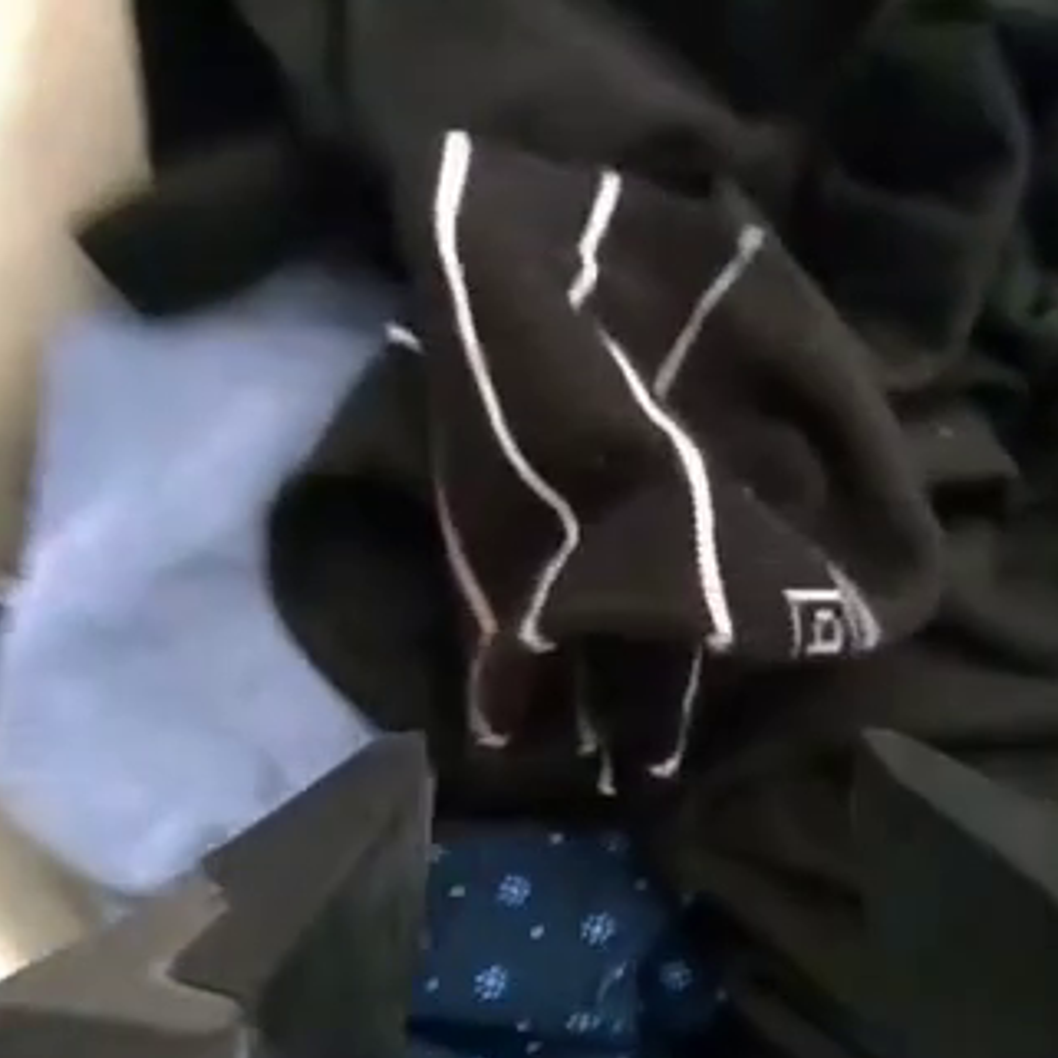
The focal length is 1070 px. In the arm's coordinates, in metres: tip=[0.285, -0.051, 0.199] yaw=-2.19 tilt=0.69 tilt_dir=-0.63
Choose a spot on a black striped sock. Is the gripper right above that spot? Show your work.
Black striped sock: at (637, 430)
Spot straight below the gripper: (596, 844)
Gap right in the picture ≈ 0.002 m
Gap up in the picture ≈ 0.042 m
Picture right, in the arm's axes = (cos(yaw), sin(yaw)) = (cos(-2.19), sin(-2.19)) = (-0.580, -0.814)
Picture up, in the arm's axes = (-sin(yaw), cos(yaw)) = (0.814, -0.580)
Move = gap right · picture right + gap up · picture up = 0.002 · (-0.580, -0.814) + 0.042 · (0.814, -0.580) = (0.033, -0.026) m
Target = tip + move = (0.285, -0.051) + (0.033, -0.026) = (0.318, -0.077) m
Length of the move = √(0.033² + (-0.026)²) = 0.042 m
Lined up (within 0.02 m)? 0.042 ≥ 0.02, so no
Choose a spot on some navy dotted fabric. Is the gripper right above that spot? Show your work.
Navy dotted fabric: at (535, 987)
Spot straight below the gripper: (596, 844)
Gap right in the picture ≈ -0.009 m
Gap up in the picture ≈ -0.021 m
Picture right, in the arm's axes = (cos(yaw), sin(yaw)) = (cos(-2.19), sin(-2.19)) = (-0.580, -0.814)
Picture up, in the arm's axes = (-sin(yaw), cos(yaw)) = (0.814, -0.580)
Move = gap right · picture right + gap up · picture up = -0.009 · (-0.580, -0.814) + (-0.021) · (0.814, -0.580) = (-0.012, 0.020) m
Target = tip + move = (0.285, -0.051) + (-0.012, 0.020) = (0.273, -0.031) m
Length of the move = √((-0.012)² + 0.020²) = 0.023 m
Lined up (within 0.02 m)? 0.023 ≥ 0.02, so no
